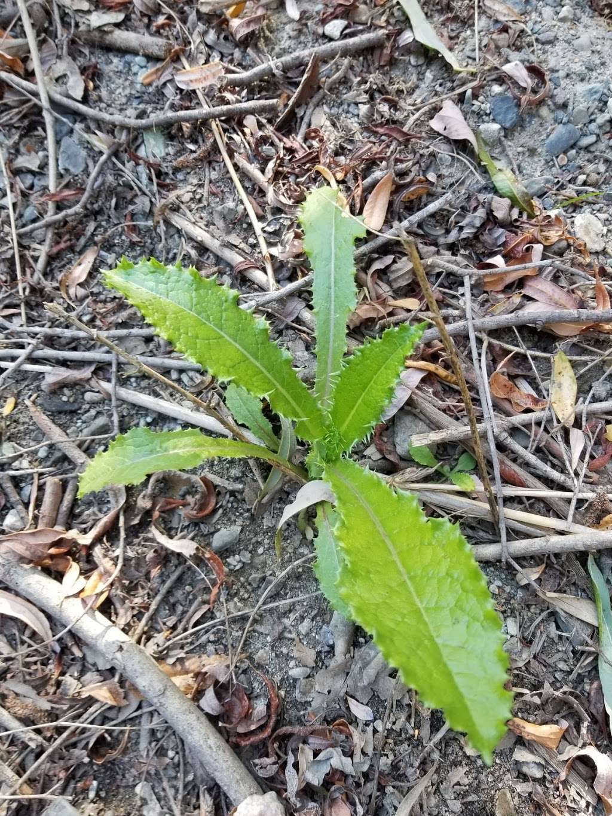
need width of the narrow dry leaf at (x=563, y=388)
1.2 cm
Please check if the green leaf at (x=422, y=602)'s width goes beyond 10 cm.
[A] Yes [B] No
[B]
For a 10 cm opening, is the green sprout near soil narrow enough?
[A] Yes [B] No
[B]
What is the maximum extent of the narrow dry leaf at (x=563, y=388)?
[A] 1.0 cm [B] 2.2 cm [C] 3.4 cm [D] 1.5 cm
[C]
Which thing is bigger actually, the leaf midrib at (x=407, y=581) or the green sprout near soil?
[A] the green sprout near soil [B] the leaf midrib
[A]
